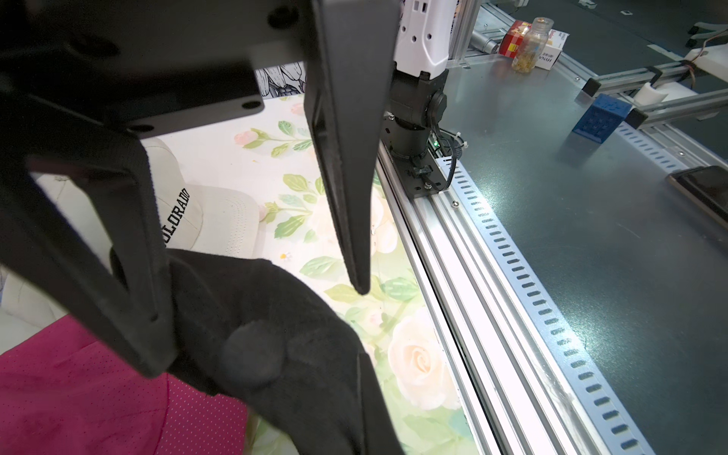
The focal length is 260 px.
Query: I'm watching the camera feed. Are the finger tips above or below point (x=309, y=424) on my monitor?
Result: above
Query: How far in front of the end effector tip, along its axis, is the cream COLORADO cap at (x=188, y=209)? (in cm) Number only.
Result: 23.7
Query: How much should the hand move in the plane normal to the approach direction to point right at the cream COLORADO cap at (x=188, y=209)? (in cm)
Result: 21.5 to the left; 4.9 down
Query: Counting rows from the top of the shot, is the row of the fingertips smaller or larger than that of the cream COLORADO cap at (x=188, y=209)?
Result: larger
